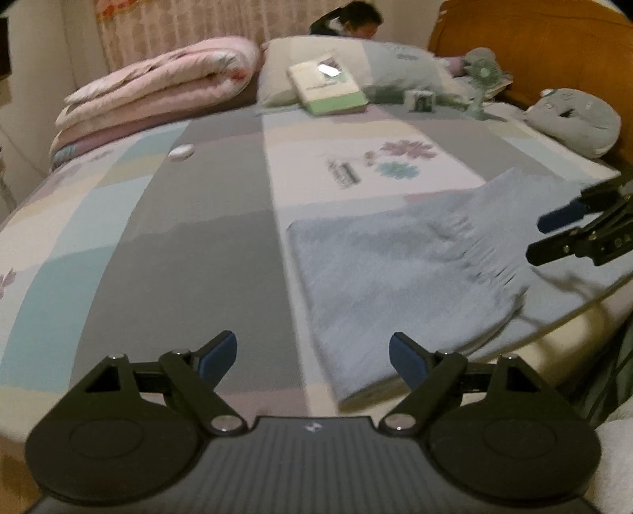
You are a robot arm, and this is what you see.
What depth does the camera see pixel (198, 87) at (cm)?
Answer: 78
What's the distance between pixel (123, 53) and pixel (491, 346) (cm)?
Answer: 277
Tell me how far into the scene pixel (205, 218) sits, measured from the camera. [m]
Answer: 0.36
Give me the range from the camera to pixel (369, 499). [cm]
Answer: 4
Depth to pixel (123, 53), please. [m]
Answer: 1.52
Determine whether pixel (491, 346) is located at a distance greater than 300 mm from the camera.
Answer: No
